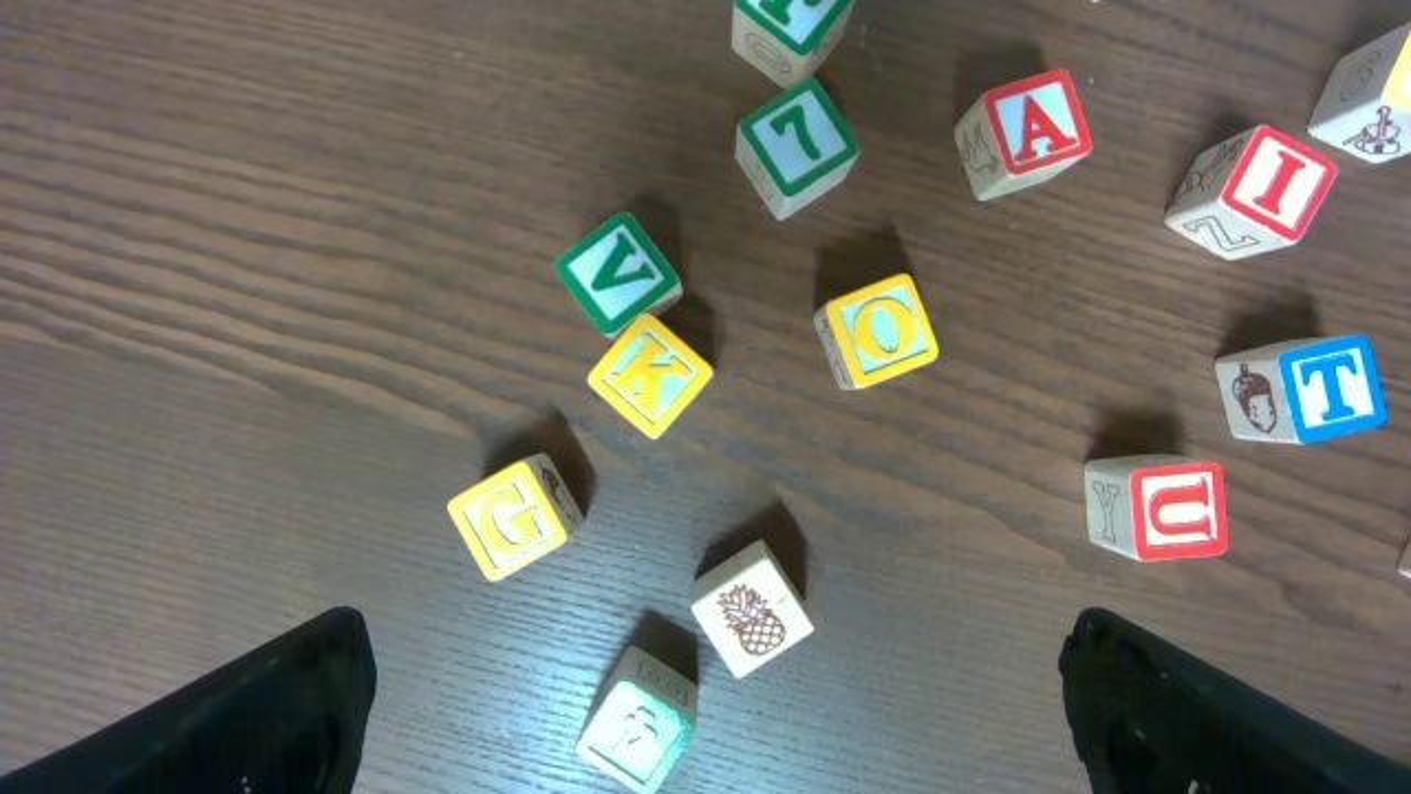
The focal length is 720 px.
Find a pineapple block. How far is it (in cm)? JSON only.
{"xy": [750, 607], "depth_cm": 22.9}
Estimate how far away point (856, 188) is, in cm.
26.0
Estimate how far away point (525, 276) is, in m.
0.260
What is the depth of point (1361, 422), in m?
0.228
